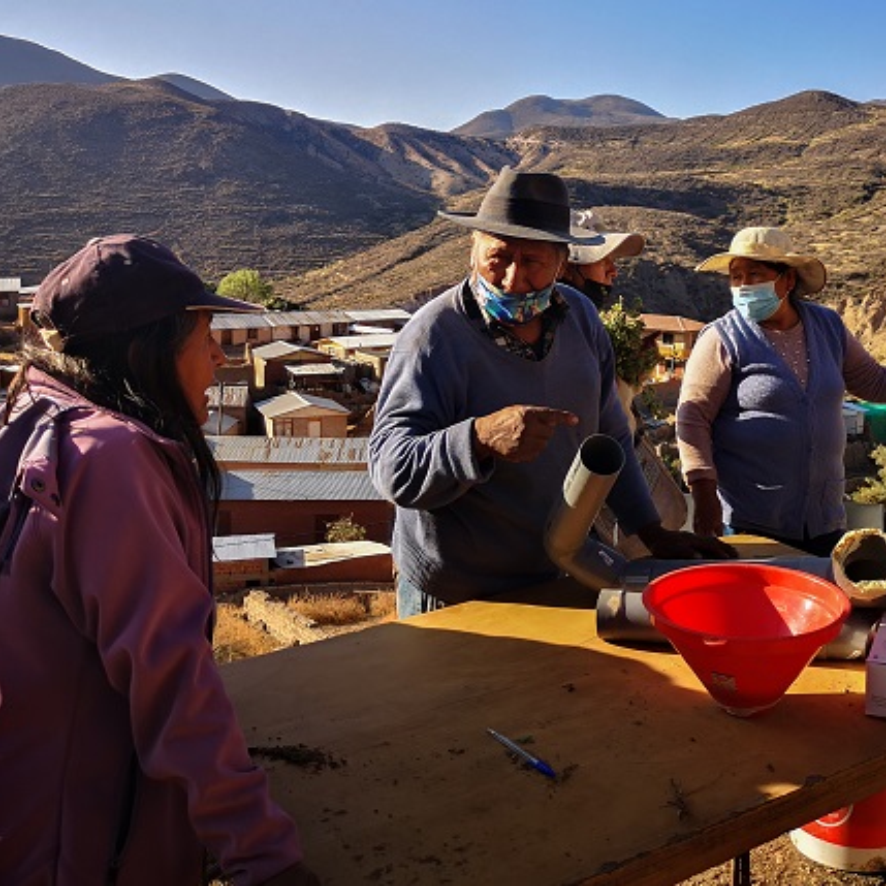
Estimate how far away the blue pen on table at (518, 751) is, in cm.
173.6
